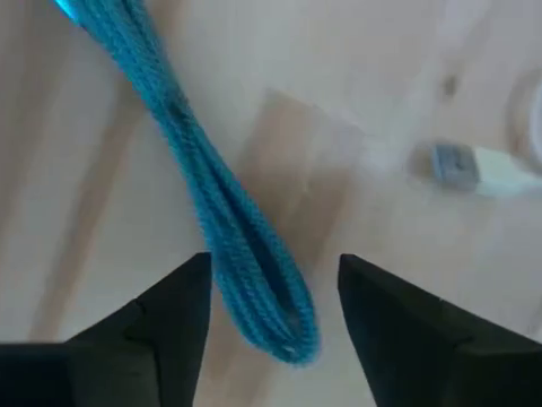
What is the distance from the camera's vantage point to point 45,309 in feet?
0.415

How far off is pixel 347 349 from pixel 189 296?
0.289 feet

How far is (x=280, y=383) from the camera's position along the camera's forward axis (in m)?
0.142

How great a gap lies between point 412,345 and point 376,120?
0.265 ft

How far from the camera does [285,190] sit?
0.129 metres

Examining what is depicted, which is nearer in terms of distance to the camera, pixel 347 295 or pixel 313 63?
pixel 347 295

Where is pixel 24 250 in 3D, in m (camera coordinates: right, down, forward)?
(-0.087, 0.017, 0.122)

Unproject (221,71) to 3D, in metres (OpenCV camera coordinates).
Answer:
(-0.016, -0.043, 0.120)

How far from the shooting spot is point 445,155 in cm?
13.4

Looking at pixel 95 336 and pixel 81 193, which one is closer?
pixel 95 336

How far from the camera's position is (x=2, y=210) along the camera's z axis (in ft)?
0.391

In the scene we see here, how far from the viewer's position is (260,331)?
0.396ft

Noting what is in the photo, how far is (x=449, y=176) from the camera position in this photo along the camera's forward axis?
13.5 cm

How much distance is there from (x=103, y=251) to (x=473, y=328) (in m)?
0.112

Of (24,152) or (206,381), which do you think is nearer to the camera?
(24,152)

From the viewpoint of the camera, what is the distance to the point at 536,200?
14.1 centimetres

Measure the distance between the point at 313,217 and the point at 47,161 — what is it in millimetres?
93
